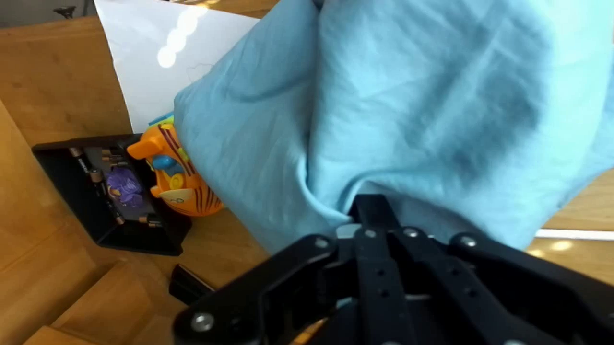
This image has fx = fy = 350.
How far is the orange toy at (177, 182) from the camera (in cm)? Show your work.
Actual size ≈ 10.9 cm
Edge pixels: (146, 128), (197, 216)
Size in pixels = √((197 - 146)² + (216 - 128)²) = 102 px
Distance = focal length · actual size / size in pixels = 350 · 10.9 / 102 = 37.4 cm
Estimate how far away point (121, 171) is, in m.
0.466
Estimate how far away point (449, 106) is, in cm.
14.7
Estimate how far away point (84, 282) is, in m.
0.625
